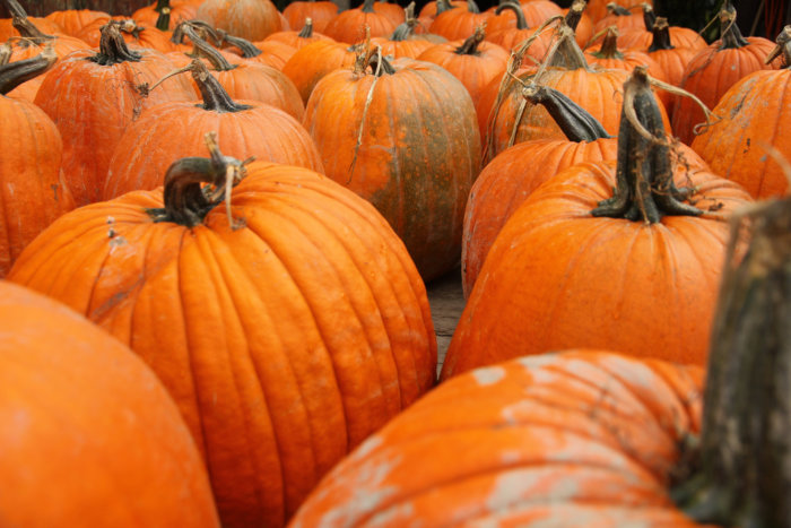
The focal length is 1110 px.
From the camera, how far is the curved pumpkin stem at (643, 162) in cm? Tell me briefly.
102.6 cm from the camera.
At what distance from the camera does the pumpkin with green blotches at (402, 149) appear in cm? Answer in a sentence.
The pumpkin with green blotches at (402, 149) sits about 157.2 cm away.
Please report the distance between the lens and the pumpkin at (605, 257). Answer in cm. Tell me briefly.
That's 102.5 cm.
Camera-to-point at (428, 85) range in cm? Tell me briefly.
It's roughly 160.0 cm from the lens.
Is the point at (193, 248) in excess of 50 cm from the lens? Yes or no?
Yes.
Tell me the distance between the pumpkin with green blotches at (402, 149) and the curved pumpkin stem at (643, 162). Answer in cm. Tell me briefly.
About 59.3 cm, straight-line.
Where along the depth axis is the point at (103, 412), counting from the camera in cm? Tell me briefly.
The point at (103, 412) sits about 83.2 cm away.
